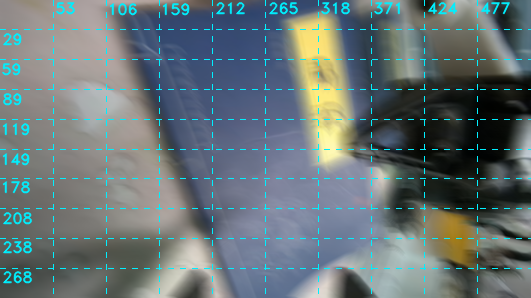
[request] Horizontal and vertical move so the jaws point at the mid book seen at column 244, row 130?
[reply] Move 13mm left and 45mm up to align with the mid book seen at column 244, row 130.
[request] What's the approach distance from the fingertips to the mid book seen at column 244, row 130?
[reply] Roughly 51mm.
